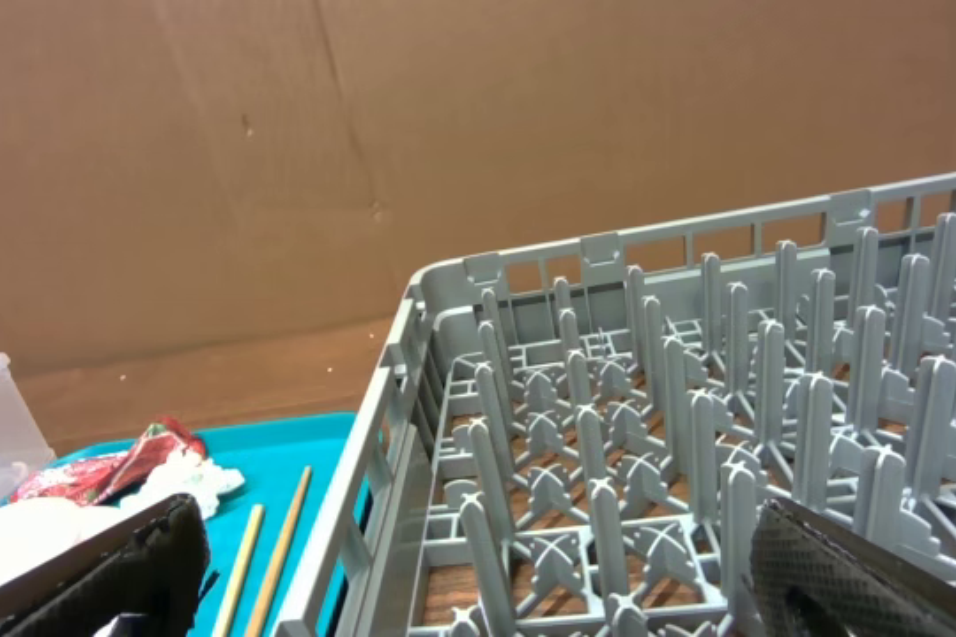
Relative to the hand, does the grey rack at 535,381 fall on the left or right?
right
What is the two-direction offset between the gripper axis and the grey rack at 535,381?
4.0cm to the right, then 14.3cm down
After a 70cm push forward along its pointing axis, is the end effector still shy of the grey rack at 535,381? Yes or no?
no
